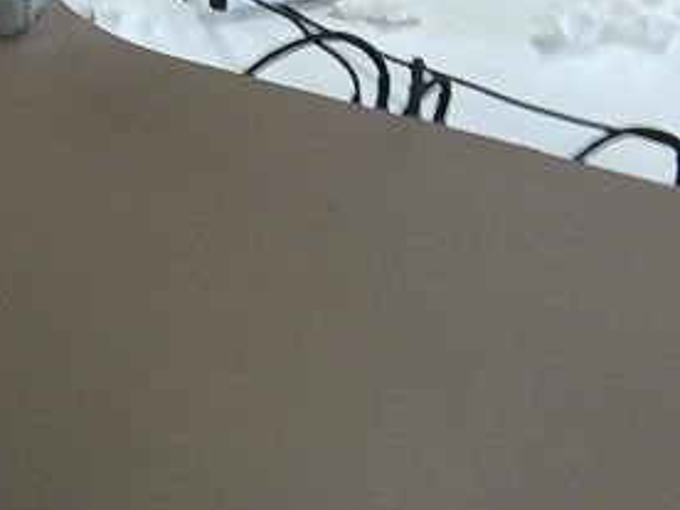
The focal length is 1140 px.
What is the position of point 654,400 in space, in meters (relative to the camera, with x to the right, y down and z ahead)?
(0.109, 0.051, 0.426)

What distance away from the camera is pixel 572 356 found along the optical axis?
0.433 m

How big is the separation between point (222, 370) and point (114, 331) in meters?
0.040

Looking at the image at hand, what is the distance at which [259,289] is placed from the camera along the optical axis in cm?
42.2

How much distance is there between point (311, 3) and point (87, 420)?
0.467m

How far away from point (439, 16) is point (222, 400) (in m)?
0.475

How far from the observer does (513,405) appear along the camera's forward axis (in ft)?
1.342

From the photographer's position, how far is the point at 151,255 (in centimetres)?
42.2

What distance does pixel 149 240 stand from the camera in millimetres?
428

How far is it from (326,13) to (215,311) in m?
0.395

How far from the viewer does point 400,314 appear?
0.429 metres

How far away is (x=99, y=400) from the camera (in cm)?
36.8

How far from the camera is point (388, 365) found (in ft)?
1.342

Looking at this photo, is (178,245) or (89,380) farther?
(178,245)

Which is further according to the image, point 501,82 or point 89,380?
point 501,82

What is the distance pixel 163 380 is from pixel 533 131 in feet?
1.293

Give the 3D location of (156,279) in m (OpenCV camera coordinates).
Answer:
(-0.067, 0.009, 0.413)

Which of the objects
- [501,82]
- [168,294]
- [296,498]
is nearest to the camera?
[296,498]

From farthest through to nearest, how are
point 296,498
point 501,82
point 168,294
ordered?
point 501,82, point 168,294, point 296,498

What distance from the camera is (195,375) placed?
15.15 inches

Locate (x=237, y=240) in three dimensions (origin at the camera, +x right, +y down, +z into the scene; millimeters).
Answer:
(-39, -6, 438)

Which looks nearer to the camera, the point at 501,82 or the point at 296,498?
the point at 296,498

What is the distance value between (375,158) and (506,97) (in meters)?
0.264
